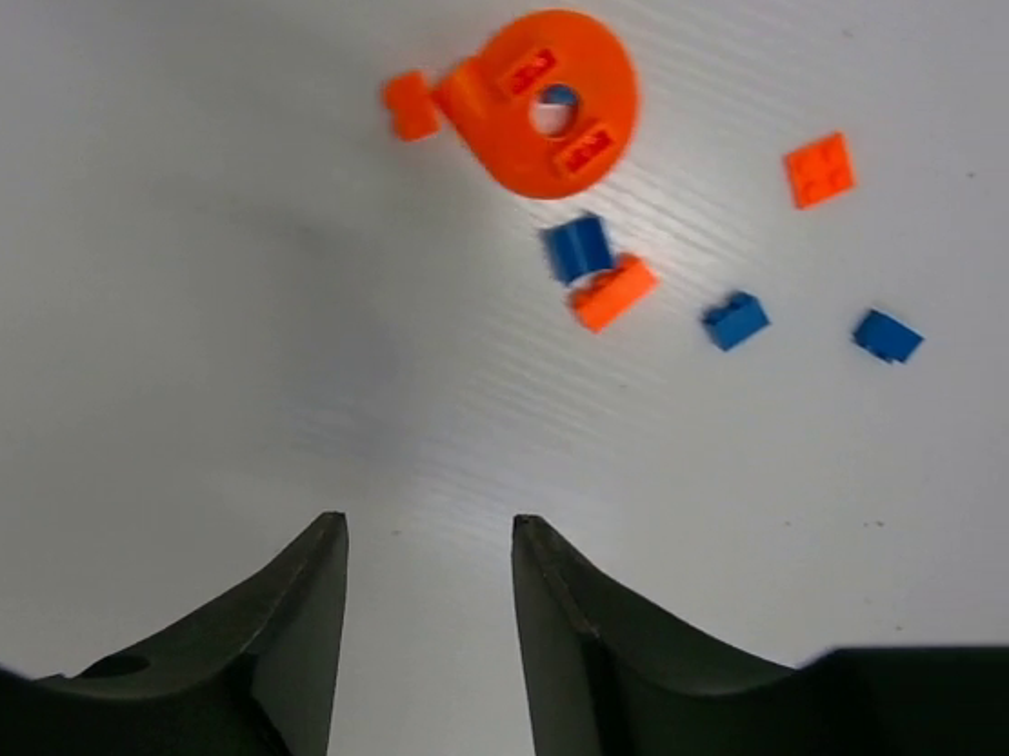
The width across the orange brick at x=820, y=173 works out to 0.017 metres.
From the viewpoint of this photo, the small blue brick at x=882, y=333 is 0.216 metres away.
